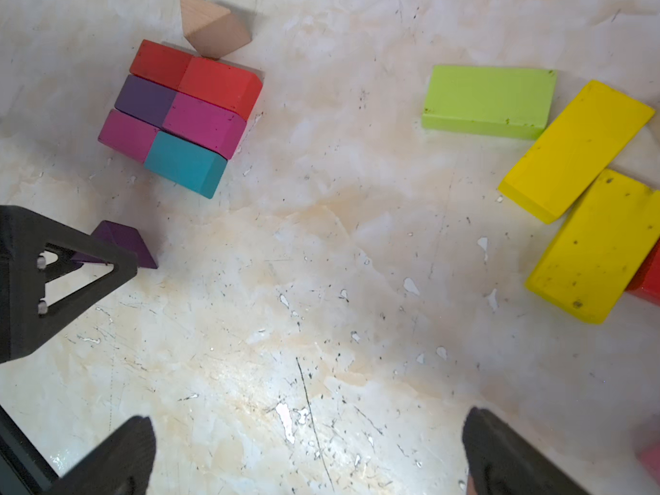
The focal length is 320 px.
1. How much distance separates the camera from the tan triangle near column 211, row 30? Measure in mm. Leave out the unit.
229
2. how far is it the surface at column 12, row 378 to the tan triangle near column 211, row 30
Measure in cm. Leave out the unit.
32.0
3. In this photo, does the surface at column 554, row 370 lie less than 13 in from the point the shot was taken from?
yes
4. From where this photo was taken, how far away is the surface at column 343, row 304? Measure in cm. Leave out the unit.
19.6
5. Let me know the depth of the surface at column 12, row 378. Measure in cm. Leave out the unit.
26.3
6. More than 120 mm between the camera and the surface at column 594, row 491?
yes
